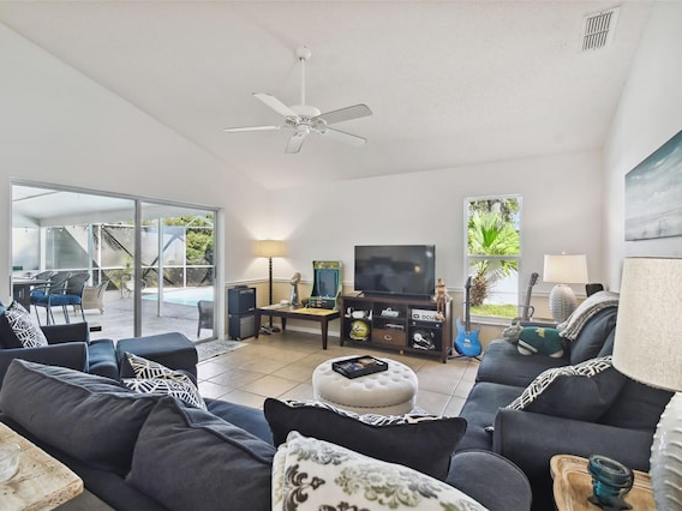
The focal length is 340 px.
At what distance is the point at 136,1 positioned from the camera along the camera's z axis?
259 cm

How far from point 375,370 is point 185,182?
3571 millimetres

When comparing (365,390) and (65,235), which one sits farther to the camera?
(65,235)

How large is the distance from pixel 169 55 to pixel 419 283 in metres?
3.69

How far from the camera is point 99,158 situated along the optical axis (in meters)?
3.59

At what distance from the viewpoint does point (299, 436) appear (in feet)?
2.73

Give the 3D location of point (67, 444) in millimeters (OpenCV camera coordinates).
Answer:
(-776, 536, 947)

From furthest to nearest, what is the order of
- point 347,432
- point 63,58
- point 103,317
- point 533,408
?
1. point 103,317
2. point 63,58
3. point 533,408
4. point 347,432

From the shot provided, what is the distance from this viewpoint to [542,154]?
4.04m

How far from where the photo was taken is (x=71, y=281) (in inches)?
142

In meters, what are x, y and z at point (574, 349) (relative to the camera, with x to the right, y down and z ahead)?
(1.58, 0.64, 2.37)

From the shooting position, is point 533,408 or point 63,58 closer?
point 533,408

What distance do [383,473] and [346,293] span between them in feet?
15.1

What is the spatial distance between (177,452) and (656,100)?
3171 mm

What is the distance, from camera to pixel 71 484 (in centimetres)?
78

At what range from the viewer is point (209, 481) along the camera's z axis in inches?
29.7

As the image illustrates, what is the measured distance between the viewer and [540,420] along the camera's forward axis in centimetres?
140

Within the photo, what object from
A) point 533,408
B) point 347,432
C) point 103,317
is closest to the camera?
point 347,432

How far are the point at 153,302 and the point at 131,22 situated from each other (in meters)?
3.05

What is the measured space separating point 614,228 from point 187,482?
153 inches

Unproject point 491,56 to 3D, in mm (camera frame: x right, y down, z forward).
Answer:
(1178, -1559, 2717)

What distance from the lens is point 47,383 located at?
1112 mm

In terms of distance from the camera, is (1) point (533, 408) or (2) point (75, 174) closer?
(1) point (533, 408)
